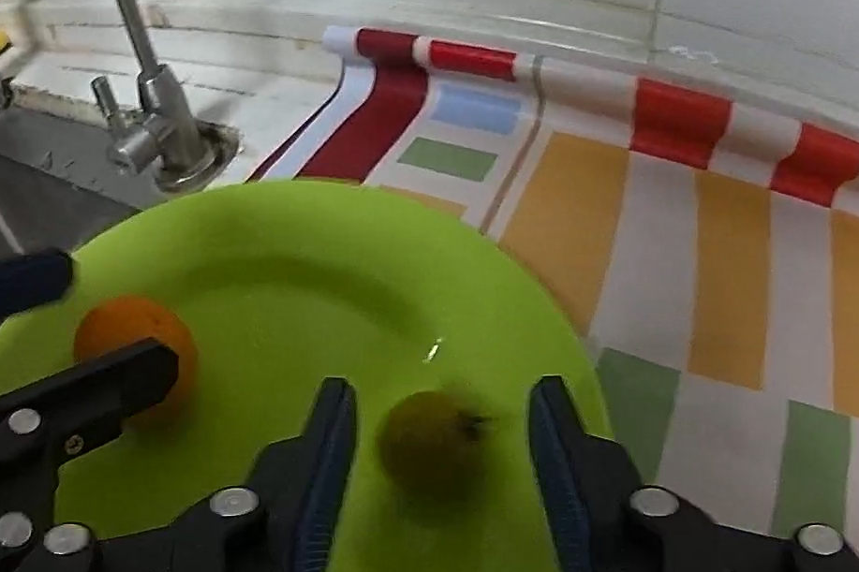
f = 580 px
**Question:** If this photo were flipped horizontally, which side of the orange at 118,322 would the small green fruit at 431,449 appear on, right or left?
**Answer:** left

**Question:** Moving the orange at 118,322 away from the photo's centre by pushing: which side is the pusher on, left or right?
**Answer:** right

